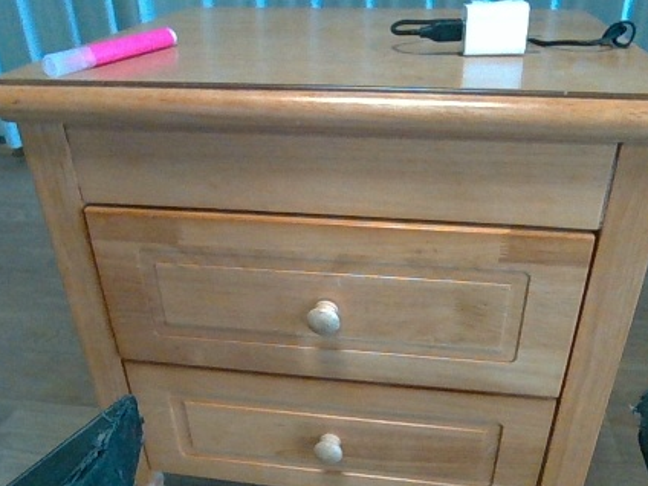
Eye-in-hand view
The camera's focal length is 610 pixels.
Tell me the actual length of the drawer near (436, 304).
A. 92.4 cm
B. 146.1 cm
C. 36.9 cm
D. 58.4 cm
C. 36.9 cm
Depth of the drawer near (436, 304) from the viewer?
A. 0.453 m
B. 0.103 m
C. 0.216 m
A. 0.453 m
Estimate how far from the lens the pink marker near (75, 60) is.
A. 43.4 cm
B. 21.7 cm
A. 43.4 cm
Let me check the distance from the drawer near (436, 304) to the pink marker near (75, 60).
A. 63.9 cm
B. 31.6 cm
B. 31.6 cm
